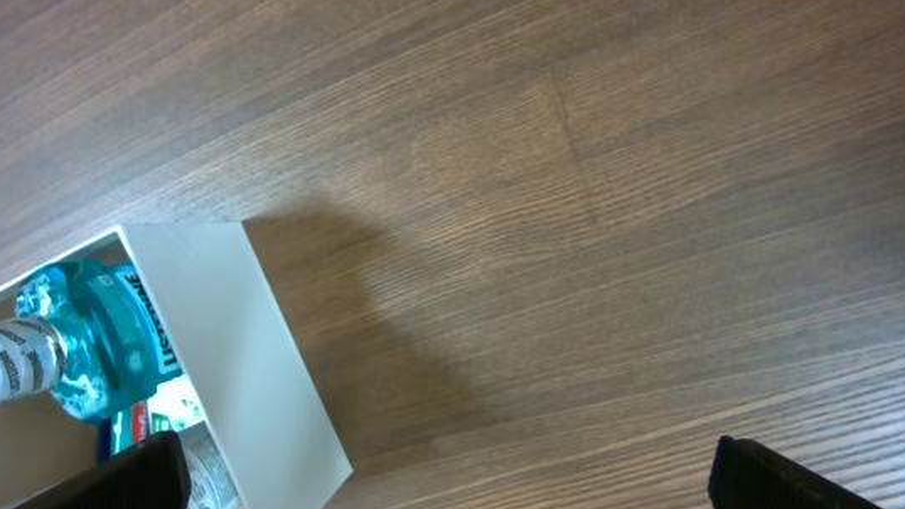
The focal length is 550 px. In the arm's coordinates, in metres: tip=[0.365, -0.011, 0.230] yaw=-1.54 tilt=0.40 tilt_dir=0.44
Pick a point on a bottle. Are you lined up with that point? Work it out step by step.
Bottle: at (81, 346)
Spot straight below the gripper: (530, 291)
Error right in the picture ≈ -0.184 m
Error up in the picture ≈ -0.012 m
Picture right, in the arm's axes = (cos(yaw), sin(yaw)) = (cos(-1.54), sin(-1.54)) = (0.031, -1.000)
Picture up, in the arm's axes = (-sin(yaw), cos(yaw)) = (1.000, 0.031)
Move = error right × picture right + error up × picture up = -0.184 × (0.031, -1.000) + (-0.012) × (1.000, 0.031) = (-0.018, 0.184) m
New position = tip + move = (0.365, -0.011) + (-0.018, 0.184) = (0.347, 0.173) m
Length of the move = √((-0.018)² + 0.184²) = 0.185 m
Lined up (within 0.02 m)? 0.185 ≥ 0.02, so no
